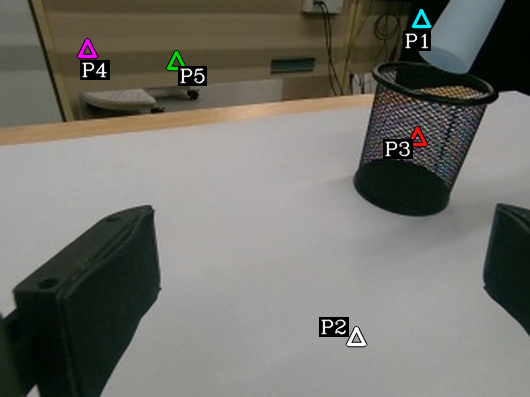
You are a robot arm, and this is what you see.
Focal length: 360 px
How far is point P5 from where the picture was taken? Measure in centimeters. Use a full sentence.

The image puts point P5 at a depth of 137 cm.

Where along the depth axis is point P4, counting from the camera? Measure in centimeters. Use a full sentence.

Point P4 lies at roughly 122 cm from the camera.

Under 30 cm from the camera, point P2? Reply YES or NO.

YES

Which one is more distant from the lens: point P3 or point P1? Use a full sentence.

Checking point P3 against point P1, the farther from the camera turns out to be point P1.

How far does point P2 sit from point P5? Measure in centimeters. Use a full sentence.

distance from point P5 to point P2 is roughly 137 cm

